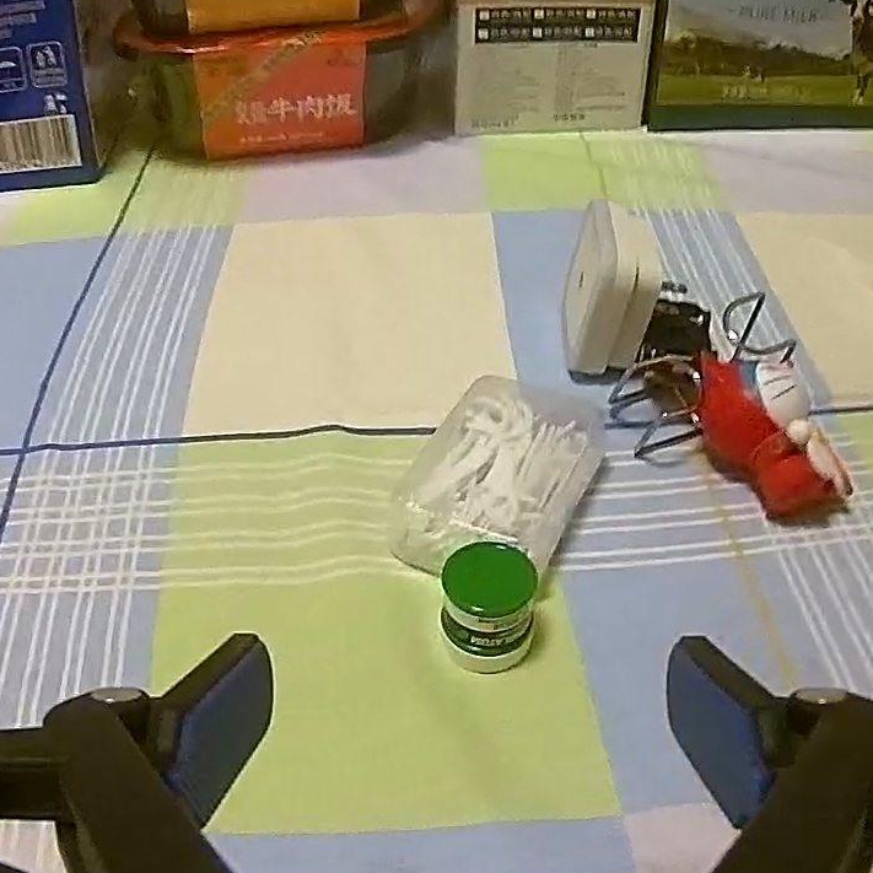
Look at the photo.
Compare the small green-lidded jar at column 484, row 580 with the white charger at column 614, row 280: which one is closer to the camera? small green-lidded jar
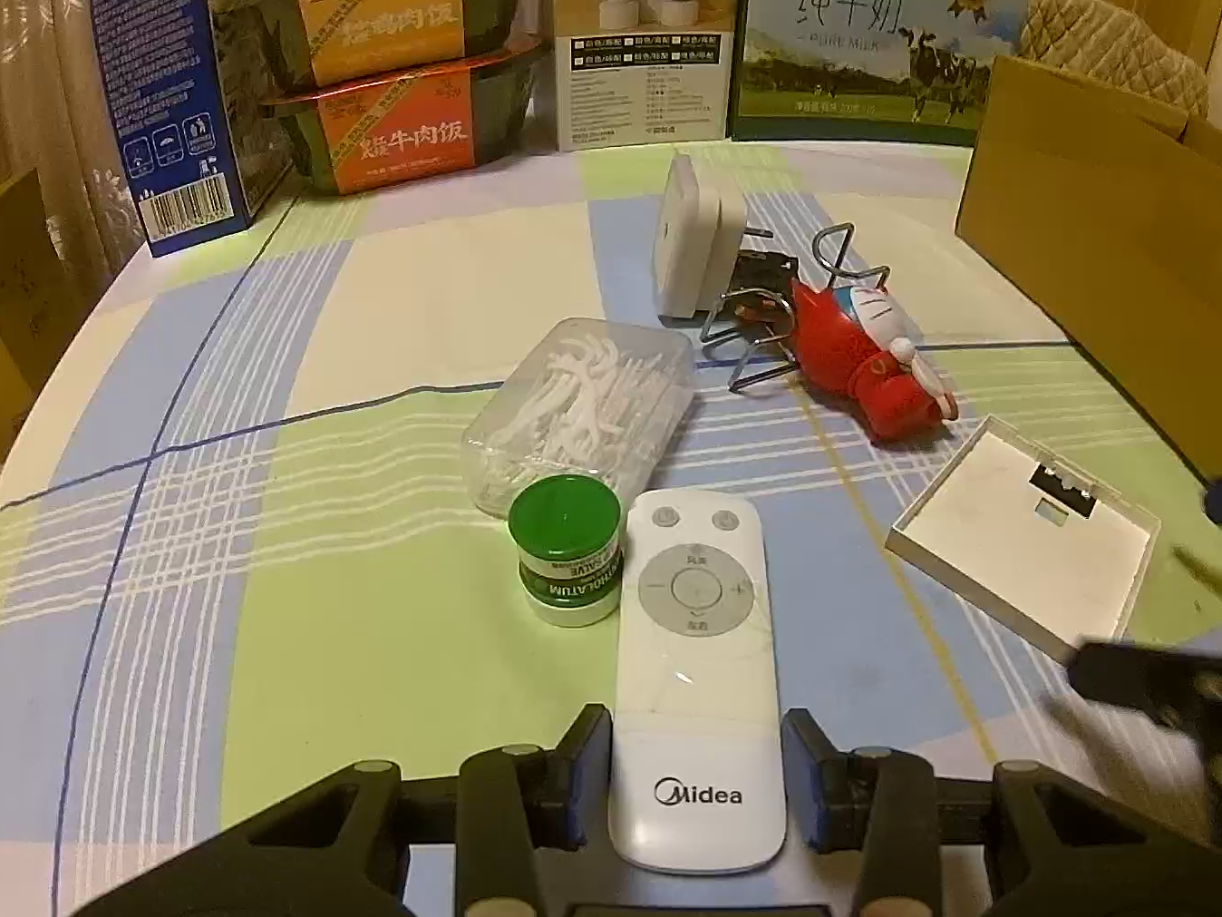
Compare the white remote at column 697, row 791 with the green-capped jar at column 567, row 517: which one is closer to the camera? white remote
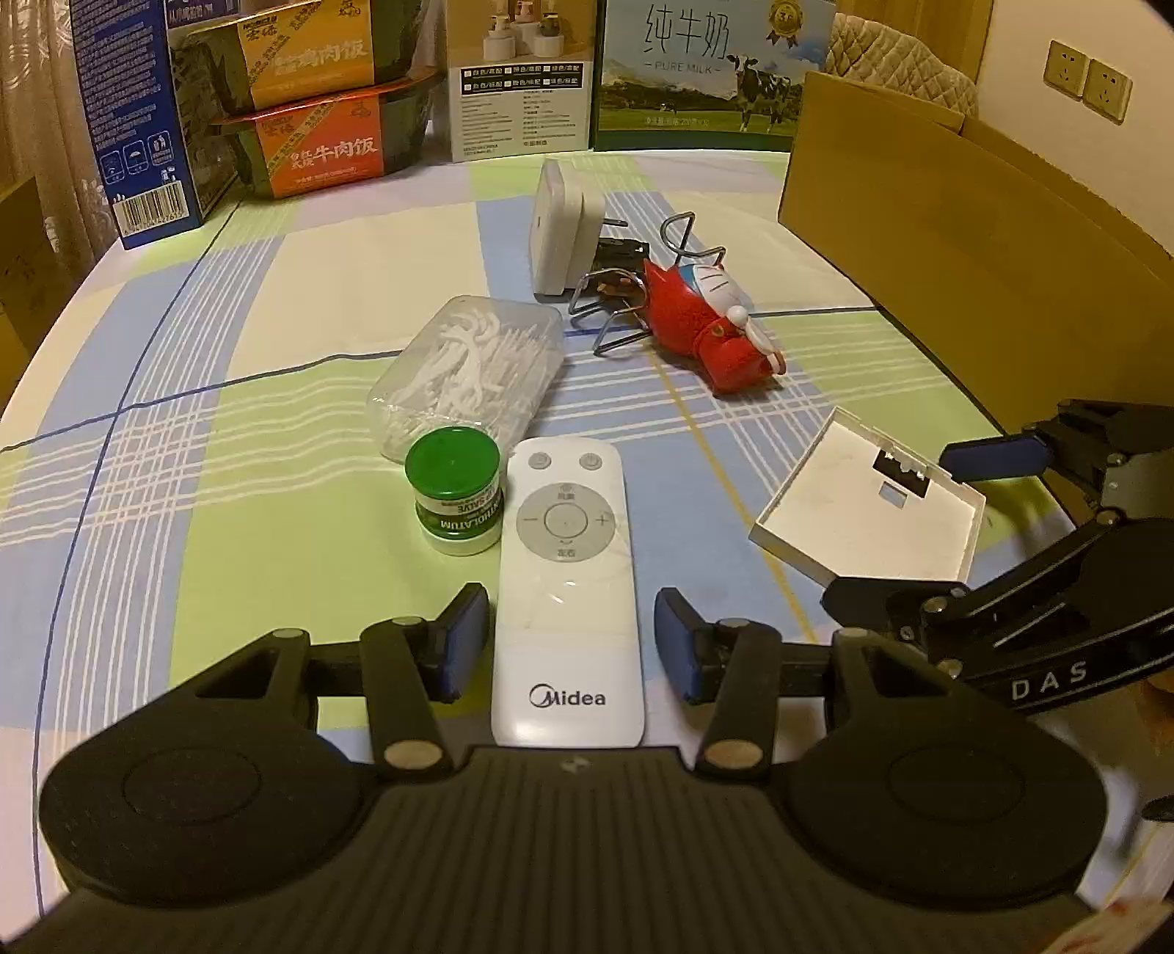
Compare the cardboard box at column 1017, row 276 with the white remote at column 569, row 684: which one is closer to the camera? white remote
